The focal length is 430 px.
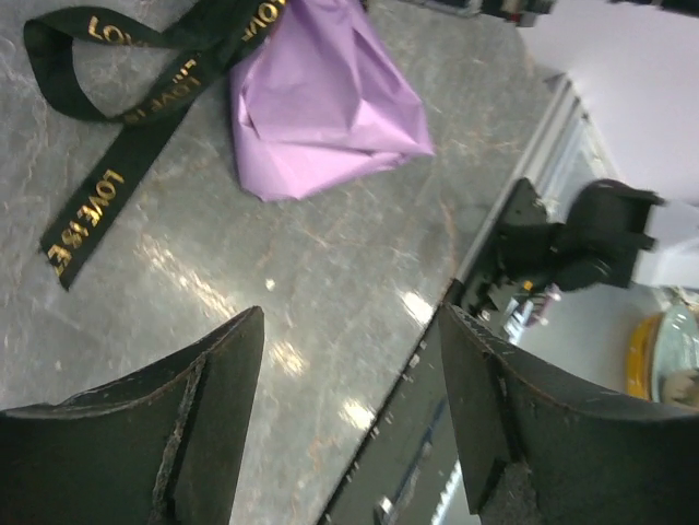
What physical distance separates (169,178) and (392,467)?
0.298 m

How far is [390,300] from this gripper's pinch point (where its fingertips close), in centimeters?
23.9

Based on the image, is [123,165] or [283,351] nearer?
[123,165]

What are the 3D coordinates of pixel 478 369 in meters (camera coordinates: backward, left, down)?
(-0.103, -0.030, 0.025)

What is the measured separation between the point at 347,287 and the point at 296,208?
0.078 m

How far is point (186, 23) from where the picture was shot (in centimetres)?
26.2

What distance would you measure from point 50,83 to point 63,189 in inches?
2.33

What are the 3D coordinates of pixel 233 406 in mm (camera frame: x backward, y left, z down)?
(-113, 32, 38)

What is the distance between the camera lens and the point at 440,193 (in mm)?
432

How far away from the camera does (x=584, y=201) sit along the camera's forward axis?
0.391 metres

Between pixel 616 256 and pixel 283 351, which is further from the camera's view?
pixel 616 256

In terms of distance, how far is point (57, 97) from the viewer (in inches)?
9.38

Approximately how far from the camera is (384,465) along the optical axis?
371mm

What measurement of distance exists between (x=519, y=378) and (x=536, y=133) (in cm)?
54.2

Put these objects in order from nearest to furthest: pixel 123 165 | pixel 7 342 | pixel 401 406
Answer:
pixel 7 342 → pixel 123 165 → pixel 401 406

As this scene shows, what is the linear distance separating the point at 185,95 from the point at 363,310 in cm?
20.9

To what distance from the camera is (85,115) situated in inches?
9.63

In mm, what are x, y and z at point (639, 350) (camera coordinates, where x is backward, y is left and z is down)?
(-660, -443, 134)

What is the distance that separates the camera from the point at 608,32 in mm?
534

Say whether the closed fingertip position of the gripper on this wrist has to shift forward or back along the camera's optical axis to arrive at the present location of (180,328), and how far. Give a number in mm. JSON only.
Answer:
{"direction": "forward", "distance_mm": 126}

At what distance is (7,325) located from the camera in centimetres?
22.2

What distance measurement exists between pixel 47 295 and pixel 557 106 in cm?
61.6

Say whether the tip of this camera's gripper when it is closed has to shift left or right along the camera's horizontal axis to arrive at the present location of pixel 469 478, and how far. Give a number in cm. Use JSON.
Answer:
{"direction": "right", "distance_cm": 3.2}

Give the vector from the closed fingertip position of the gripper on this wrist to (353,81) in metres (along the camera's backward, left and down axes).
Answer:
(-0.116, 0.000, -0.132)

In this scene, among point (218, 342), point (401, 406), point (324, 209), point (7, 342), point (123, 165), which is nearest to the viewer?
point (218, 342)

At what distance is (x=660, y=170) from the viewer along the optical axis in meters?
0.652

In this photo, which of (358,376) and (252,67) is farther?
(358,376)
